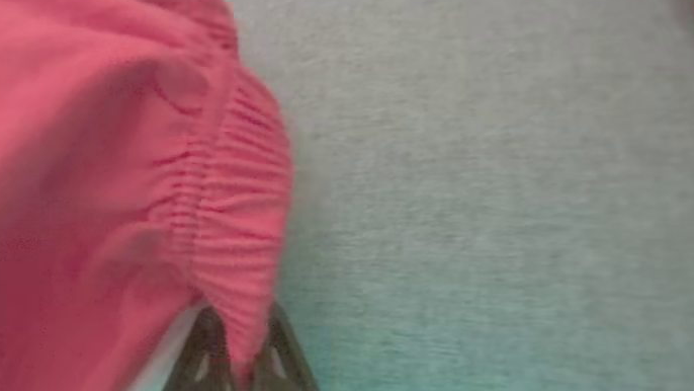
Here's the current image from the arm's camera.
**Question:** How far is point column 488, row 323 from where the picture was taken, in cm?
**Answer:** 13 cm

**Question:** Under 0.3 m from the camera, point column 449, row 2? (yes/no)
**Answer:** Yes

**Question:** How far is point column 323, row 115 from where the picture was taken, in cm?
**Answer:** 17 cm

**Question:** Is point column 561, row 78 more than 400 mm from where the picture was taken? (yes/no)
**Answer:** No

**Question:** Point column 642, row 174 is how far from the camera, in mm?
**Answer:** 152 mm

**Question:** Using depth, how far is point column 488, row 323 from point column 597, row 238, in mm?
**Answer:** 36 mm

